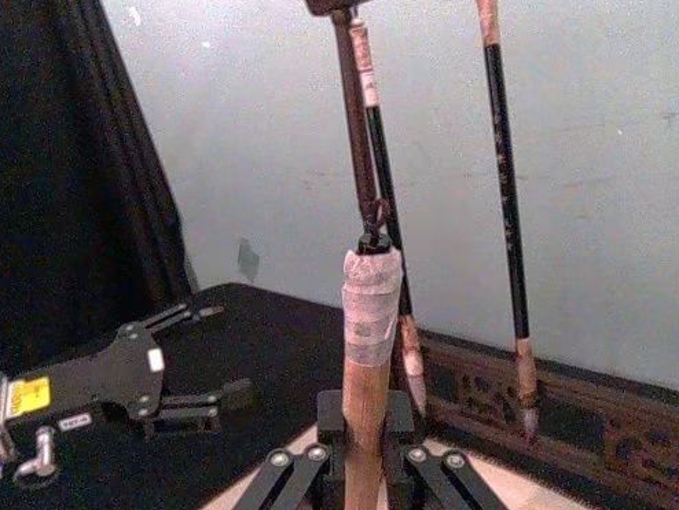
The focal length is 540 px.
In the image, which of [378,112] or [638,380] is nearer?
[378,112]

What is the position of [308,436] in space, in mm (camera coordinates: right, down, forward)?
(-27, 155, 470)

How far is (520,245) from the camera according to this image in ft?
0.907

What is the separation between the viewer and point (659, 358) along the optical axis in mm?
438

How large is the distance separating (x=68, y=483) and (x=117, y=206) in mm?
556

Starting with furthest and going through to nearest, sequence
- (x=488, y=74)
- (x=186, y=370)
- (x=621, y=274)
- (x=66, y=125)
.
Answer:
(x=66, y=125), (x=186, y=370), (x=621, y=274), (x=488, y=74)

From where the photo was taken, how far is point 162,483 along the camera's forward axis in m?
0.445

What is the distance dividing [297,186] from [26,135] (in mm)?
482

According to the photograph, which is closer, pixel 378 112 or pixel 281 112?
pixel 378 112

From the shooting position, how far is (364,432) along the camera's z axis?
0.144 m

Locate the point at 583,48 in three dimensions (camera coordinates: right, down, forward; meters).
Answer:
(0.179, -0.151, 0.389)

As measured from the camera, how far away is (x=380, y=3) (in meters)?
0.500

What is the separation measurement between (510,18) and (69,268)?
2.618 ft

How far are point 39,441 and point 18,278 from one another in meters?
0.638

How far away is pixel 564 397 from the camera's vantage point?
0.299 m

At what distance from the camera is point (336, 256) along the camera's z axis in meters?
0.688

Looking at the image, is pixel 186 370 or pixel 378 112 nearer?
pixel 378 112

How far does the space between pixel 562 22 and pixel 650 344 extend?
263 mm

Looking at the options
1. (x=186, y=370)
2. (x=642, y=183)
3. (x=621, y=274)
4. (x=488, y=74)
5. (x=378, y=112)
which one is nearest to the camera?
(x=488, y=74)

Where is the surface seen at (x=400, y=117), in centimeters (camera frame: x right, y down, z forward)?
(6.1, -13.7, 53.3)

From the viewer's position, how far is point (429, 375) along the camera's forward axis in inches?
14.85

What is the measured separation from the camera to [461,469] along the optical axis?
0.128m

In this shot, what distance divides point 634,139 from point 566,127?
0.050 metres
